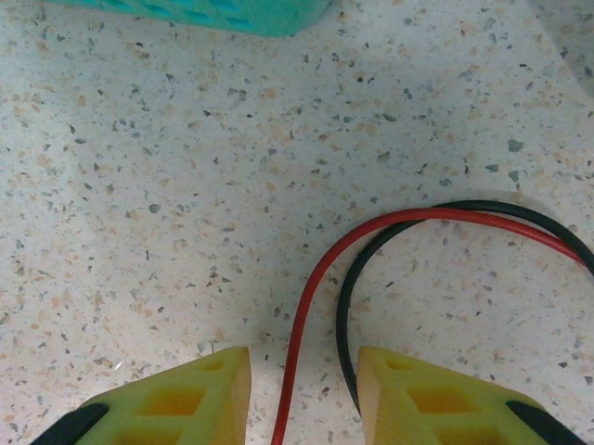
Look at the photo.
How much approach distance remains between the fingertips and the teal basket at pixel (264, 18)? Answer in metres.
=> Looks like 0.039 m.
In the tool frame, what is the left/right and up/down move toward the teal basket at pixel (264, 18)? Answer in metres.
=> To center the teal basket at pixel (264, 18) on the tool axis, the gripper moves 0.010 m left and 0.079 m up.
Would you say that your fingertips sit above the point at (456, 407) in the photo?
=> Yes.
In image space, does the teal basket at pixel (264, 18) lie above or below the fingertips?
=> The teal basket at pixel (264, 18) appears above the fingertips in the picture.
